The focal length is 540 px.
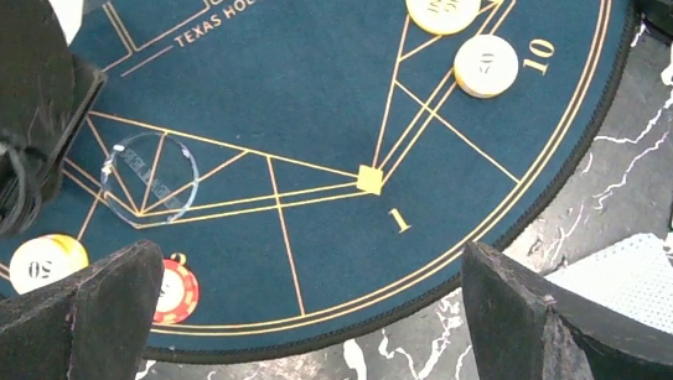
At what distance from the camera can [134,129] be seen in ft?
1.201

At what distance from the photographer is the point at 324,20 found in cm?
36.8

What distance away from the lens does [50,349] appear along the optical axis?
90 mm

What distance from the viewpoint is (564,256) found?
358 millimetres

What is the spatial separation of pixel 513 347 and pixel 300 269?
257mm

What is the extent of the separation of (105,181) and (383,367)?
0.224 m

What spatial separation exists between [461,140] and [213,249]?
181 mm

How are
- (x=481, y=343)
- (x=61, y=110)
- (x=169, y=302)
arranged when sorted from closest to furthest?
(x=481, y=343), (x=61, y=110), (x=169, y=302)

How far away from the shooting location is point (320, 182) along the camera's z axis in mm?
360

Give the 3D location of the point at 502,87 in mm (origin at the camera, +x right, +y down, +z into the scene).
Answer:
(109, -67, 352)

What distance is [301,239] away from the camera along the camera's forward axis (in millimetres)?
358

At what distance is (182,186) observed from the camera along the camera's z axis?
360mm

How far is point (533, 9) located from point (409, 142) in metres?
0.128

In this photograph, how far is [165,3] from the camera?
37.4 centimetres

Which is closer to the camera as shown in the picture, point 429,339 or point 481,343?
point 481,343

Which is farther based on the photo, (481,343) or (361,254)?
(361,254)

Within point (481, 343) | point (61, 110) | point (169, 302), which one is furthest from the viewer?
point (169, 302)

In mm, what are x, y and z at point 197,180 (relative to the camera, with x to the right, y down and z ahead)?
(-93, -7, 361)

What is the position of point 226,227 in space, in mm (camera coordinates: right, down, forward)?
(-74, 25, 359)

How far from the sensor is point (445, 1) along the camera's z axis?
36.7 cm

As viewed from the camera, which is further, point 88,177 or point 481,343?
point 88,177

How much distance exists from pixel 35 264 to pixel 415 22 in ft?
0.974

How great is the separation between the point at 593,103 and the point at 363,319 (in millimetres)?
212
